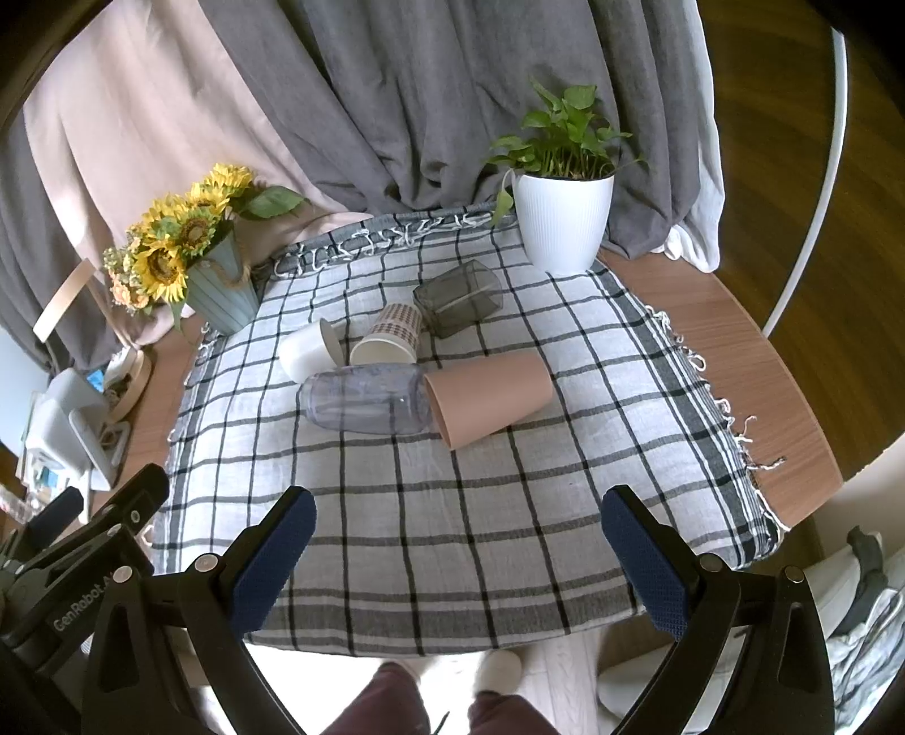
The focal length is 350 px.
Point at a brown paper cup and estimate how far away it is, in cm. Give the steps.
Location: (479, 396)
Endpoints: (479, 358), (502, 428)
Size in pixels = √((502 - 479)² + (428 - 358)²) = 74 px
Actual size ≈ 6.5 cm
Distance from the camera = focal length · actual size / size in pixels = 350 · 6.5 / 74 = 30.7 cm
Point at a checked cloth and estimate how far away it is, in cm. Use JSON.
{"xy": [435, 549], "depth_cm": 27.7}
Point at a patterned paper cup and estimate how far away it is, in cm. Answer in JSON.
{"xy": [391, 340], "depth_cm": 33.7}
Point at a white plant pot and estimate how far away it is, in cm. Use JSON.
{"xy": [564, 215], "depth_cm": 38.3}
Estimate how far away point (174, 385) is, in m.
0.47
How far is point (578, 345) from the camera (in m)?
0.39
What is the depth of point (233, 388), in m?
0.43
